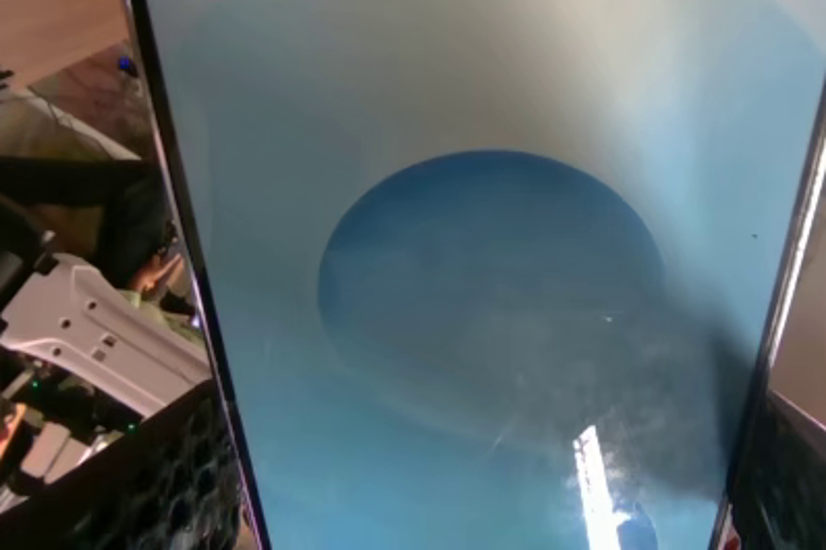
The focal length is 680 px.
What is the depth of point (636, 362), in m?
0.083
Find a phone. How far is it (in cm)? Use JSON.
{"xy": [497, 79], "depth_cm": 6.8}
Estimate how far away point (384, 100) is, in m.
0.069
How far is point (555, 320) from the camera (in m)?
0.081
